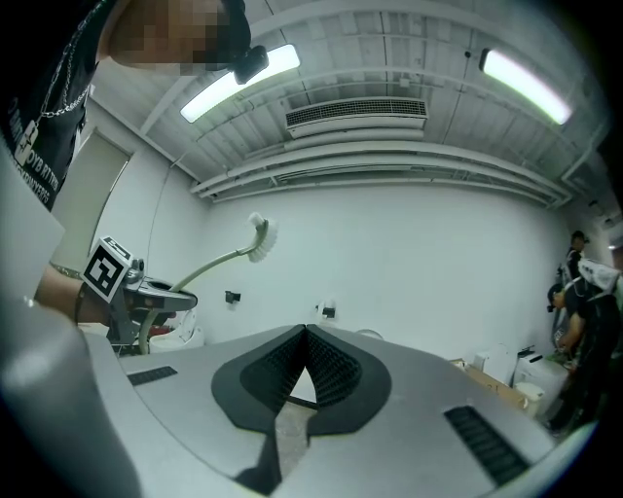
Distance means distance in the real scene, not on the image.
Point x=195, y=236 lies at a distance from point x=374, y=321 of about 2.7 metres.
The distance from the camera to point x=303, y=211 is 1.6 metres.
The distance from the camera to point x=373, y=221 is 1.4 metres.
The distance between the lens and point x=206, y=133 is 1.3 metres.
Judging by eye, point x=311, y=280 is 1.4 metres from the camera.
